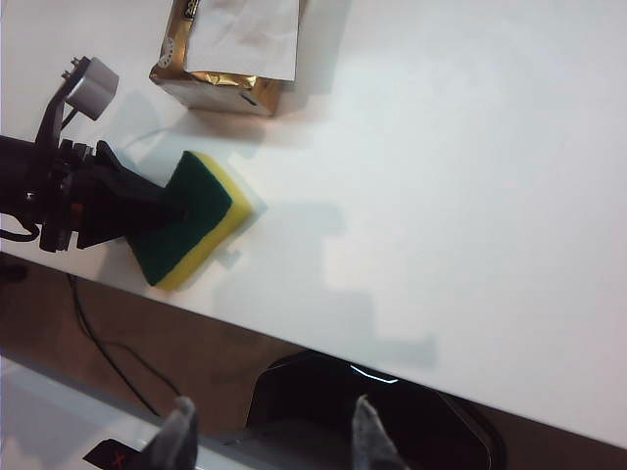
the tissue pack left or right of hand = left
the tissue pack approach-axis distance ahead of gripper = 29 centimeters
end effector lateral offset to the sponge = left 10 centimeters
